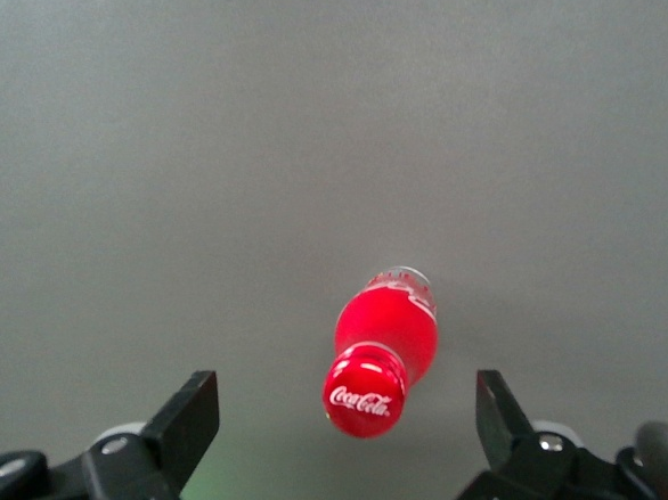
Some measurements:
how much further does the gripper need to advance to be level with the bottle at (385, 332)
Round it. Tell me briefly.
Along the tool axis, the bottle at (385, 332) sits beyond the tool tip by 3 cm.

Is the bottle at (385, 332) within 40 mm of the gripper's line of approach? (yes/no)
Yes.

